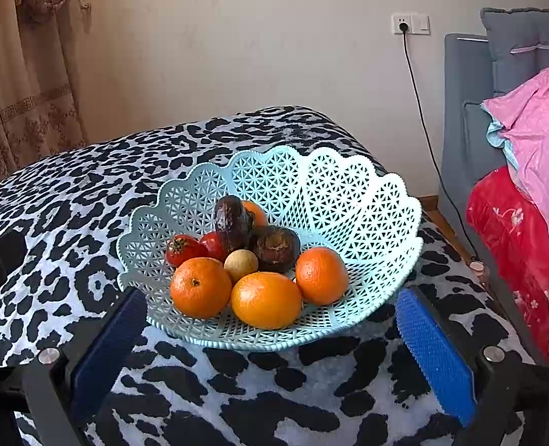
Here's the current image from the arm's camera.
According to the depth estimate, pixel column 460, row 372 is 0.06 metres from the camera.
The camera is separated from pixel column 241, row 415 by 0.15 metres.
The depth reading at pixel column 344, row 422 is 0.14 metres.
